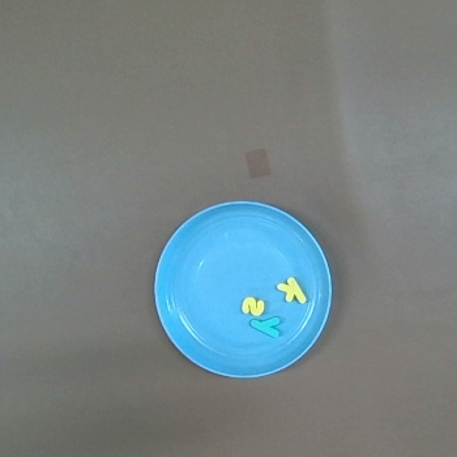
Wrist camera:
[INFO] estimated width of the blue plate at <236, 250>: 0.20 meters
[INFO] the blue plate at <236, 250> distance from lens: 0.58 meters
